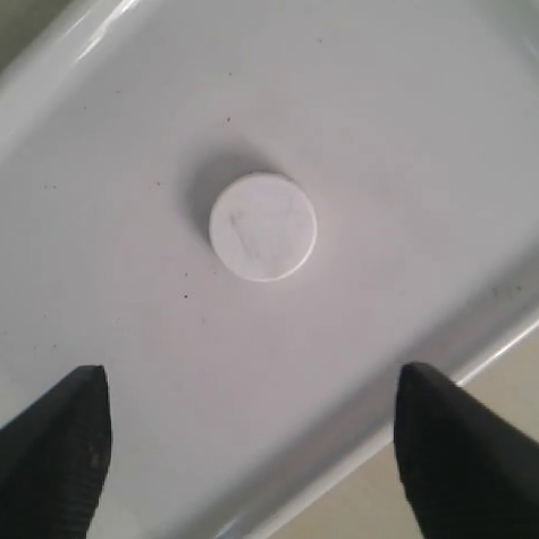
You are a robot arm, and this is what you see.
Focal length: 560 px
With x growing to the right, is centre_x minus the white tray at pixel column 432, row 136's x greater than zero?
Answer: no
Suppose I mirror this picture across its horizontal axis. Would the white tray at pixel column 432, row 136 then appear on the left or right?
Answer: right
